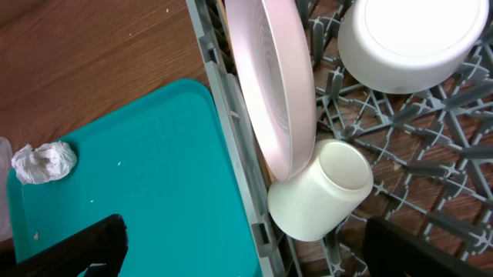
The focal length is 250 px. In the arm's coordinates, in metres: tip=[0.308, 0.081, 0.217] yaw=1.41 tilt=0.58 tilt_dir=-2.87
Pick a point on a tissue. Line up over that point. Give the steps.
Tissue: at (41, 165)
Going straight down, the gripper lands at: (282, 191)
Error right in the image ≈ -0.382 m
Error up in the image ≈ 0.014 m
Image right, in the arm's axes = (cos(yaw), sin(yaw)) = (cos(1.41), sin(1.41)) = (0.160, 0.987)
Image up, in the arm's axes = (-sin(yaw), cos(yaw)) = (-0.987, 0.160)
Move = error right × image right + error up × image up = -0.382 × (0.160, 0.987) + 0.014 × (-0.987, 0.160) = (-0.075, -0.375) m
New position = tip + move = (0.308, 0.081) + (-0.075, -0.375) = (0.233, -0.294) m
Length of the move = √((-0.075)² + (-0.375)²) = 0.382 m
Already lined up (within 0.02 m)? 0.382 ≥ 0.02, so no
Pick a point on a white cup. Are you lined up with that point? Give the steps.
White cup: at (313, 199)
Going straight down, the gripper lands at: (282, 191)
Error right in the image ≈ 0.026 m
Error up in the image ≈ -0.005 m
Image right, in the arm's axes = (cos(yaw), sin(yaw)) = (cos(1.41), sin(1.41)) = (0.160, 0.987)
Image up, in the arm's axes = (-sin(yaw), cos(yaw)) = (-0.987, 0.160)
Move = error right × image right + error up × image up = 0.026 × (0.160, 0.987) + (-0.005) × (-0.987, 0.160) = (0.009, 0.025) m
New position = tip + move = (0.308, 0.081) + (0.009, 0.025) = (0.317, 0.106) m
Length of the move = √(0.009² + 0.025²) = 0.027 m
Lined up (within 0.02 m)? 0.027 ≥ 0.02, so no
